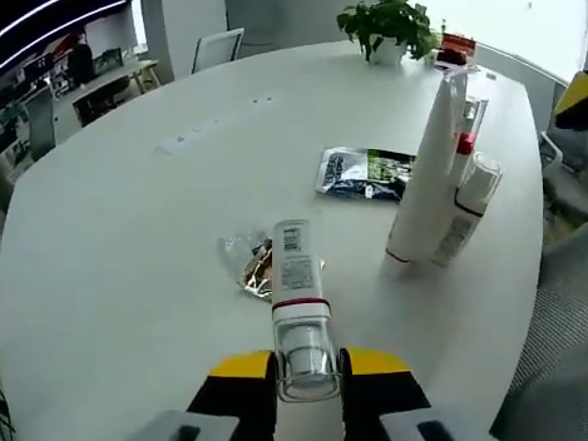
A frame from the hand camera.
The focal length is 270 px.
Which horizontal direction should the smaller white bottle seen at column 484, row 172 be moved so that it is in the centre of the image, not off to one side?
left
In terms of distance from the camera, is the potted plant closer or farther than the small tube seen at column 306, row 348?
farther
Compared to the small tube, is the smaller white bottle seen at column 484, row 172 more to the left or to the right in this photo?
right
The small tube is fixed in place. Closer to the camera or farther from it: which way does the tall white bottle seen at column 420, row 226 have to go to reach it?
closer
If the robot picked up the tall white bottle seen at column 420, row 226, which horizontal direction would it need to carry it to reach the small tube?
left
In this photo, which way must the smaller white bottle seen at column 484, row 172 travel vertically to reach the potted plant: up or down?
up
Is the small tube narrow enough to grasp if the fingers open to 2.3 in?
Yes
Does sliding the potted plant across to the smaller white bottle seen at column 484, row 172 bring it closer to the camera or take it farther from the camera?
closer
